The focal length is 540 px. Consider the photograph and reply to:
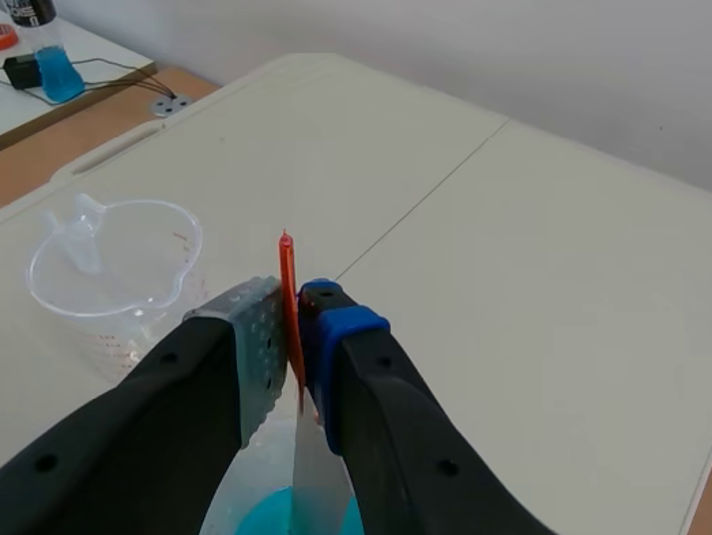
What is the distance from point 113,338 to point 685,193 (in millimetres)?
466

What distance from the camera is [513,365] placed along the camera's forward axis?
348 millimetres

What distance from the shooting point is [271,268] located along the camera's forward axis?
404mm

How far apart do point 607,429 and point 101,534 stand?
320 millimetres

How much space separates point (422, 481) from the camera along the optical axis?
6.3 cm

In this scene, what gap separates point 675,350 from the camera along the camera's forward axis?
357mm

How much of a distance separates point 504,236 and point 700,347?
156 mm

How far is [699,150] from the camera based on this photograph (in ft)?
1.897

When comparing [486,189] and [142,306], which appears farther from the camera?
[486,189]

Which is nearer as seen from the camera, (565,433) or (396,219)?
(565,433)

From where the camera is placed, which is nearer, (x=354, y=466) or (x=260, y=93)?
(x=354, y=466)

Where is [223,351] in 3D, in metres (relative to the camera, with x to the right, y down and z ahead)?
(-0.024, 0.015, 0.097)

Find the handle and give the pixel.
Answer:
(289, 292)

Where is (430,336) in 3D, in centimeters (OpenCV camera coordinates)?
(5.1, 4.7, 36.2)

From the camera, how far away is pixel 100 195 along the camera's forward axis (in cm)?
45.4

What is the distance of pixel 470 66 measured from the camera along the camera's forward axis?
68.3 cm

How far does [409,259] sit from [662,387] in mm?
190

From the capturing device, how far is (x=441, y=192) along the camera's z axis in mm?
466
